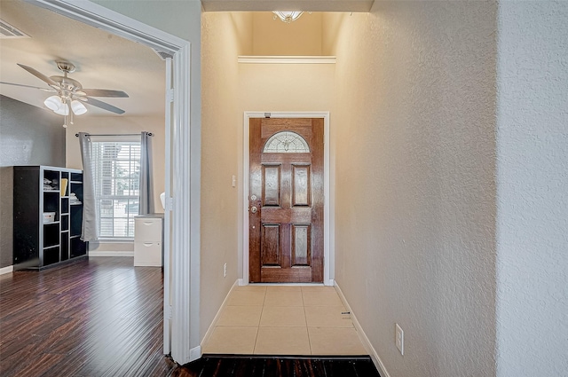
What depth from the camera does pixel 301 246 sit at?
3.29m

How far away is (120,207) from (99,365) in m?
3.76

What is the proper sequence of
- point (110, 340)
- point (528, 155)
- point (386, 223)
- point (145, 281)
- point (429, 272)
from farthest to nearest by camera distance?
point (145, 281) → point (110, 340) → point (386, 223) → point (429, 272) → point (528, 155)

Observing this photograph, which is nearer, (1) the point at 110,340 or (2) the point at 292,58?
(1) the point at 110,340

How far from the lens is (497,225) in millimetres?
740

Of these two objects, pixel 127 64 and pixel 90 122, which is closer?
pixel 127 64

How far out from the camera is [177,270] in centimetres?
170

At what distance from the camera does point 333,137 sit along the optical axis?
10.4 feet

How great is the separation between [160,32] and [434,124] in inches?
58.9

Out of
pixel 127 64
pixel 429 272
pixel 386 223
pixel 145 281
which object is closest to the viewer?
pixel 429 272

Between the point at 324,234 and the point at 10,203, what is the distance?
14.5 ft

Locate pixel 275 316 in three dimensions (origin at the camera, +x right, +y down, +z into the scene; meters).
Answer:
(-0.07, 1.12, 2.42)

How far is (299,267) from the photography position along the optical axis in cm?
328

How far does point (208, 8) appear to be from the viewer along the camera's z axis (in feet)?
6.04

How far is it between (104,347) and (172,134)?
159 centimetres

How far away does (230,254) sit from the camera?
289 cm

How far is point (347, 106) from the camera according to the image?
256 centimetres

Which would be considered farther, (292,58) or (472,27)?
(292,58)

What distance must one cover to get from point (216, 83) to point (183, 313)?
1710 millimetres

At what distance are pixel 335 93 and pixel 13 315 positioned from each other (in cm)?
380

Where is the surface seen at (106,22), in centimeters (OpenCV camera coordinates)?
(-86, -80, 133)

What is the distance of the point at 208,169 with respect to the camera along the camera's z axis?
204 cm

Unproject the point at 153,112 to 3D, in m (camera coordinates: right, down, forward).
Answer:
(-2.12, -1.24, 4.50)
